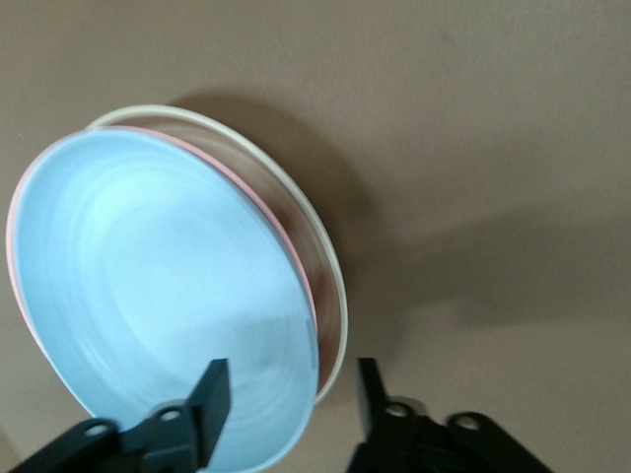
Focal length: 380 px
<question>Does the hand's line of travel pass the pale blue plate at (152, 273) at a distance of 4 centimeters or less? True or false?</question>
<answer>False</answer>
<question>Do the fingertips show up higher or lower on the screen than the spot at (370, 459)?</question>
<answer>Higher</answer>
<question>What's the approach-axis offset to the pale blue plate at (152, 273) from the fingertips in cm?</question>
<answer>~5.5 centimeters</answer>
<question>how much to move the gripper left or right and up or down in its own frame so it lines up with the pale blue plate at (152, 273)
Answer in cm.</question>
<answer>8.2 centimeters left; 3.4 centimeters up</answer>
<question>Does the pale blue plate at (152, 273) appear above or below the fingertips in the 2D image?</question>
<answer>Above</answer>
